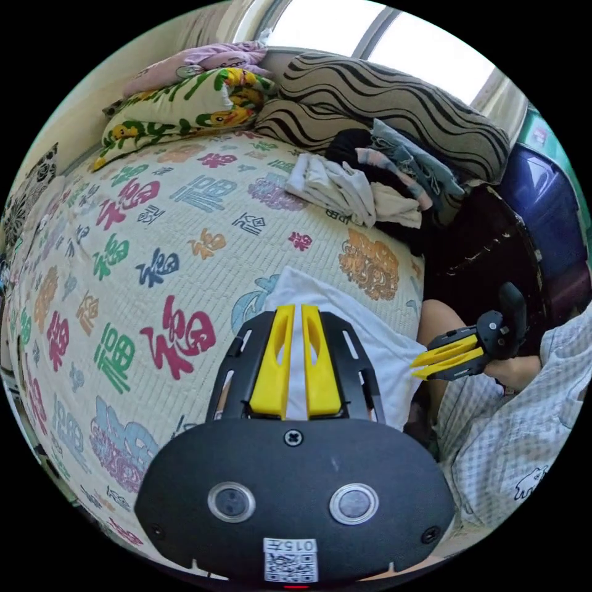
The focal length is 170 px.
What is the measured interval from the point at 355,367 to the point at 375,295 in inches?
12.13

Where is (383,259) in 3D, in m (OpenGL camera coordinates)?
(0.214, 0.107, -0.402)

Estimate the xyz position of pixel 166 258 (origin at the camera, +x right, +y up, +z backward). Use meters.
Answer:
(-0.246, 0.080, -0.258)

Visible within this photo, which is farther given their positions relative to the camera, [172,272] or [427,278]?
[427,278]

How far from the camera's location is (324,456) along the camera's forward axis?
1.56 inches

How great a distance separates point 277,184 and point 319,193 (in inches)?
4.79

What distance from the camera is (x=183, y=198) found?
316mm

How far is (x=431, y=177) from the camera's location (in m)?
0.30

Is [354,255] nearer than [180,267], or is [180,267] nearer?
[180,267]

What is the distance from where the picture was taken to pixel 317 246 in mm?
355

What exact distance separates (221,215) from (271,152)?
1.380ft

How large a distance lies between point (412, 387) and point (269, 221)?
443mm

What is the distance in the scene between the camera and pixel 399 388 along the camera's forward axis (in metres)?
0.26

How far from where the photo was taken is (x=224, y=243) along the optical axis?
299 mm

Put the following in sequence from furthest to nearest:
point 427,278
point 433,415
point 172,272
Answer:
point 427,278
point 433,415
point 172,272

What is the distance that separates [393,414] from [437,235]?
29.59 inches

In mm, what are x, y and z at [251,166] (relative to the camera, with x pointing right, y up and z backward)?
(-149, 421, -430)

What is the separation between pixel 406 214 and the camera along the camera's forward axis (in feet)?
1.23

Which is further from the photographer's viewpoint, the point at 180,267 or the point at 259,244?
the point at 259,244

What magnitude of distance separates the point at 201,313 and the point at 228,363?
0.20m

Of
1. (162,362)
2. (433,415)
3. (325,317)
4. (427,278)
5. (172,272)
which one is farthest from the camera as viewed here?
(427,278)

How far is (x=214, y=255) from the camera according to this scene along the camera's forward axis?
0.934 ft

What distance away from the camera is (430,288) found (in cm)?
54.1
